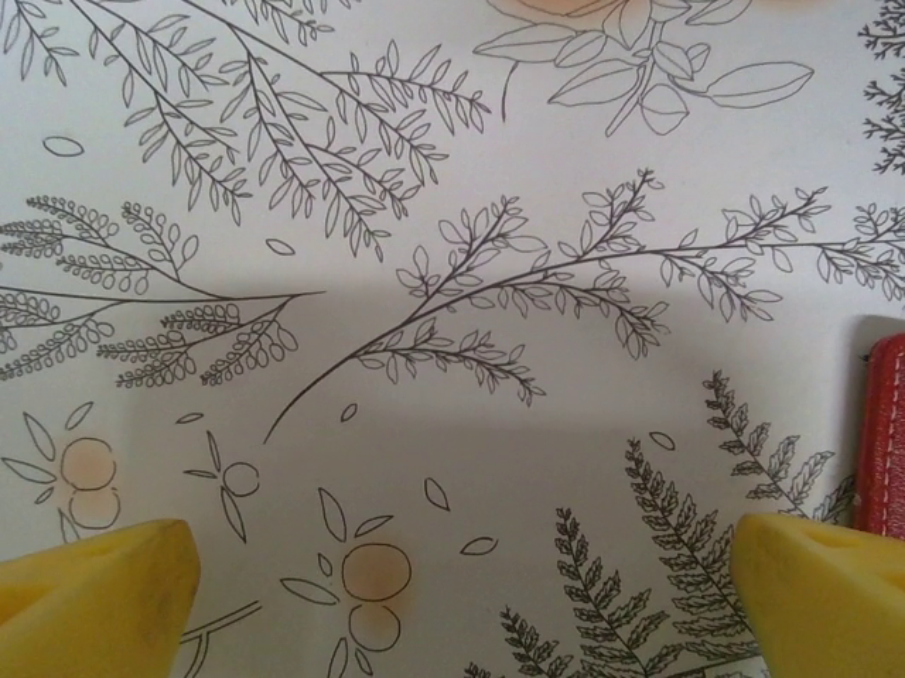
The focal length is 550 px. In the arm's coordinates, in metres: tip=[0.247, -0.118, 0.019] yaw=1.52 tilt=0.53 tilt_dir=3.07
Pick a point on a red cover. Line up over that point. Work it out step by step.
Red cover: at (881, 462)
Spot straight below the gripper: (467, 529)
Error right in the image ≈ 0.073 m
Error up in the image ≈ 0.012 m
Image right, in the arm's axes = (cos(yaw), sin(yaw)) = (cos(1.52), sin(1.52)) = (0.051, 0.999)
Image up, in the arm's axes = (-sin(yaw), cos(yaw)) = (-0.999, 0.051)
Move = error right · image right + error up · image up = 0.073 · (0.051, 0.999) + 0.012 · (-0.999, 0.051) = (-0.008, 0.074) m
Goal = tip + move = (0.247, -0.118) + (-0.008, 0.074) = (0.239, -0.044) m
Distance to move = √((-0.008)² + 0.074²) = 0.074 m
Lined up before moving (within 0.02 m)? 0.074 ≥ 0.02, so no
